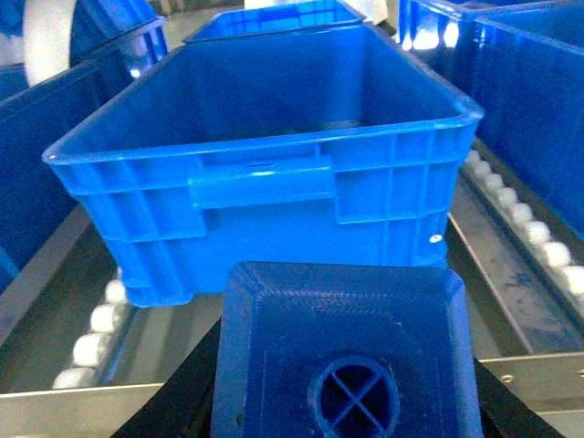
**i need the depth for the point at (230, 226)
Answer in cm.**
29.8 cm.

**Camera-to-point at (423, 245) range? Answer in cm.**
31.9 cm.

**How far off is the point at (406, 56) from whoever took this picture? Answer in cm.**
40.0 cm.

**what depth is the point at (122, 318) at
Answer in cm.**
37.9 cm.

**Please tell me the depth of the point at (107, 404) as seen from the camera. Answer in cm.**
28.8 cm.

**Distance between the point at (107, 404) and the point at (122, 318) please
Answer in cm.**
10.6 cm.

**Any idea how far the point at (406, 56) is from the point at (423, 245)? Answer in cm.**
21.8 cm.

